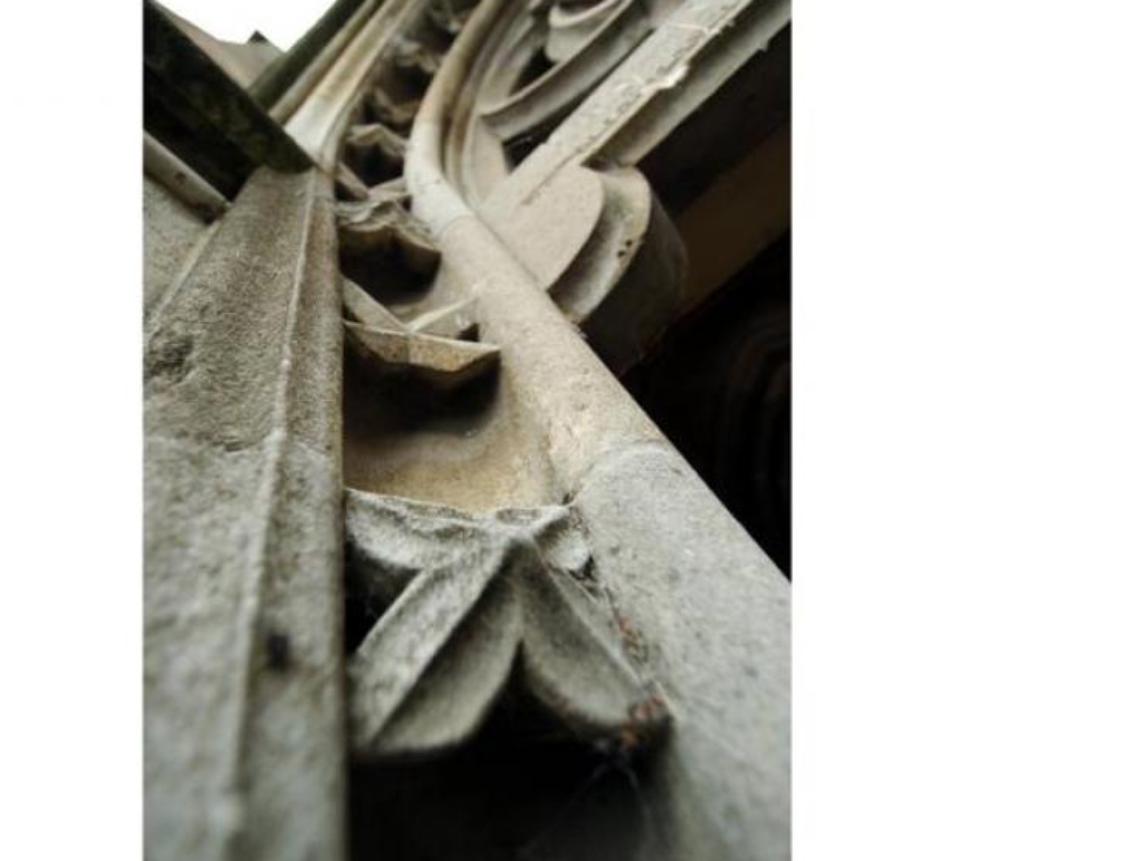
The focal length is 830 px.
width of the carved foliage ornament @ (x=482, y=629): 12.0 cm
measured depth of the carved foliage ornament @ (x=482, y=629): 28.5 cm
